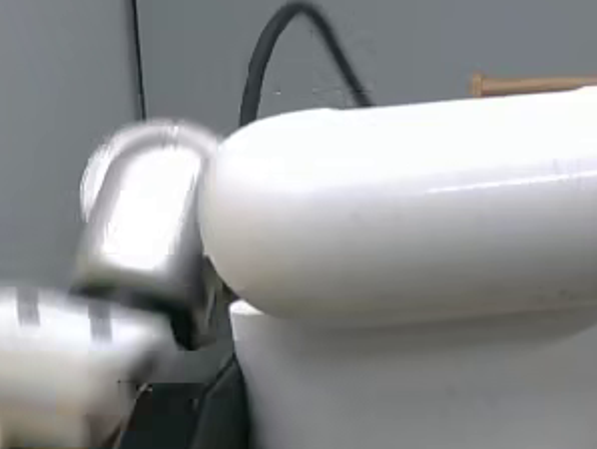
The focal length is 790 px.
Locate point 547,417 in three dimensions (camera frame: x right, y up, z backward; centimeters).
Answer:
(2.8, -2.2, -8.4)

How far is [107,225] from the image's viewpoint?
281 mm

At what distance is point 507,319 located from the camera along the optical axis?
83 mm

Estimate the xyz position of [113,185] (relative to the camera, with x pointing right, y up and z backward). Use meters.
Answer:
(-0.065, 0.013, -0.291)

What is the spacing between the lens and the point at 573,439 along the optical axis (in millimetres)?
84

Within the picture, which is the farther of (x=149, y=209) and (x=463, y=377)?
(x=149, y=209)

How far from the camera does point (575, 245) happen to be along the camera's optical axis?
0.07 m

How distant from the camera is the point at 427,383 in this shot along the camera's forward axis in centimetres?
8.5

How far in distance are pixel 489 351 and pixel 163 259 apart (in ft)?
0.65

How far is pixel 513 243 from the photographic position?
0.240 ft

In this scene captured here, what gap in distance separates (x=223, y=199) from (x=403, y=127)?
0.02 metres

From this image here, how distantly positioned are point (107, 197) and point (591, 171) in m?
0.24

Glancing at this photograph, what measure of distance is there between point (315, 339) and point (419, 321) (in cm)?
1.2

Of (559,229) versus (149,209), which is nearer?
(559,229)

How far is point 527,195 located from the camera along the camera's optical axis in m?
0.07

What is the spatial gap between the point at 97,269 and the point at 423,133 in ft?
0.68

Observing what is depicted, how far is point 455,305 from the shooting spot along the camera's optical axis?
3.05 inches

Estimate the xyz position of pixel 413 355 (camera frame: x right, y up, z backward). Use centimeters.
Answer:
(1.3, -1.4, -8.5)

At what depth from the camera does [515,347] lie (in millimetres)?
83
